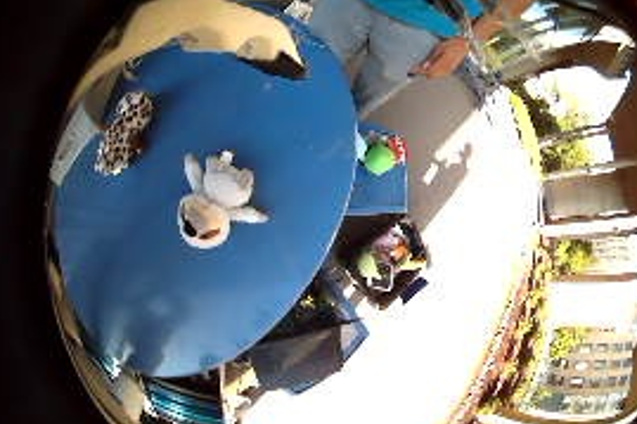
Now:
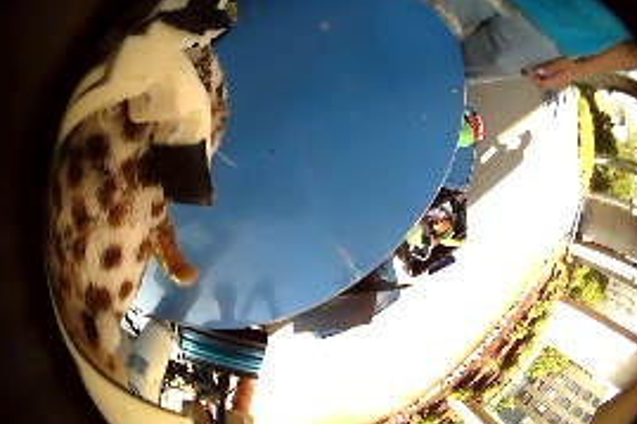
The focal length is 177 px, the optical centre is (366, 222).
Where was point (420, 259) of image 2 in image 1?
[383, 290]
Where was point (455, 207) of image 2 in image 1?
[406, 230]
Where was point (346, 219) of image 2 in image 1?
[246, 259]
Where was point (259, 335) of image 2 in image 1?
[212, 388]
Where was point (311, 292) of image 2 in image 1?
[233, 337]
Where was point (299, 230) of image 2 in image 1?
[206, 276]
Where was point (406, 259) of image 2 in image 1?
[368, 295]
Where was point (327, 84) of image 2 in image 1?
[214, 143]
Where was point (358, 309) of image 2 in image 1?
[322, 360]
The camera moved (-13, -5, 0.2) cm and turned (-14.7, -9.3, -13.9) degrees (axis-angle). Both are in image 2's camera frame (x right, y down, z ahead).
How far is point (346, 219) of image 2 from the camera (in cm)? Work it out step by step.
Match in image 1: (246, 259)
Lens distortion: too large to triangulate
Depth by eye ~ 30.1 cm
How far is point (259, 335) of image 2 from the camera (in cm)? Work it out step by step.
Match in image 1: (212, 388)
Lens distortion: too large to triangulate
Depth by eye ~ 35.0 cm
